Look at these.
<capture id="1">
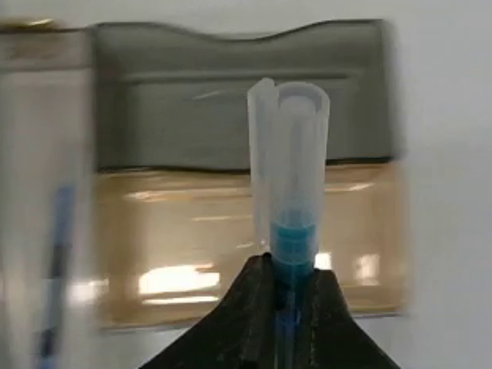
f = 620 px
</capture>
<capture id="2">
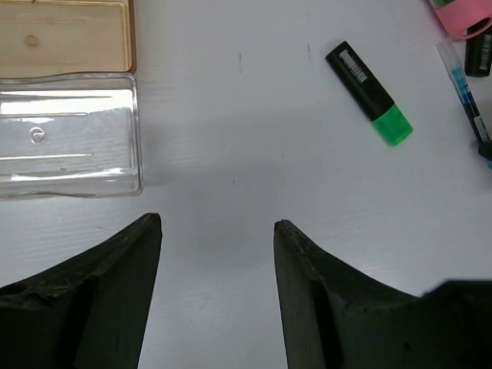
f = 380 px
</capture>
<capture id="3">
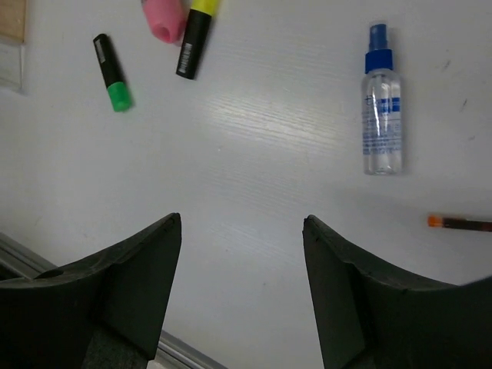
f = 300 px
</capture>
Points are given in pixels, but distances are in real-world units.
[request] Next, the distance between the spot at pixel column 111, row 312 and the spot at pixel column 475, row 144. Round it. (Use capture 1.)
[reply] 10 inches
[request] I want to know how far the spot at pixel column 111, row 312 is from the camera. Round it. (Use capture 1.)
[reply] 14 inches
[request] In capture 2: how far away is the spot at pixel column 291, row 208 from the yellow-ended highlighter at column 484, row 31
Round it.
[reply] 10 inches
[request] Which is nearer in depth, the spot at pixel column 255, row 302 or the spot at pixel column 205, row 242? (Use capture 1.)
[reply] the spot at pixel column 255, row 302
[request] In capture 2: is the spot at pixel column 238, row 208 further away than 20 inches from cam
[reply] no
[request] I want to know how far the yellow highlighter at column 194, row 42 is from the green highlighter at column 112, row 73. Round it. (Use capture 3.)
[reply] 5 inches
